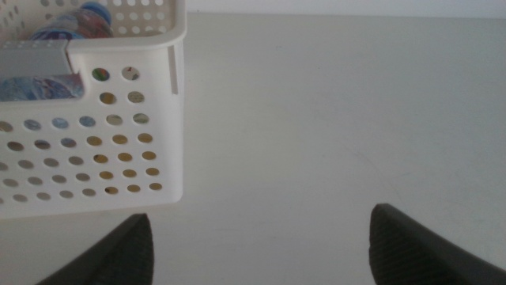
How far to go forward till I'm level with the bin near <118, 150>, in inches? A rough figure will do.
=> Roughly 5 in
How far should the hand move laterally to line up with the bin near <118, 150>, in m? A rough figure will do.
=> 0.09 m left
